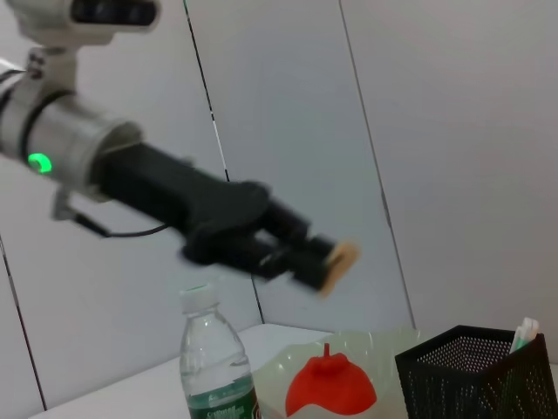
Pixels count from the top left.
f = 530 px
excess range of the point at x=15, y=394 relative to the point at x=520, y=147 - 263mm.
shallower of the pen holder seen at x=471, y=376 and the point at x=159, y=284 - The pen holder seen at x=471, y=376.
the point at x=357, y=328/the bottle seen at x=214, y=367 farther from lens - The point at x=357, y=328.
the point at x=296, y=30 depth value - 777mm.
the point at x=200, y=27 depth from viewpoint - 993mm.
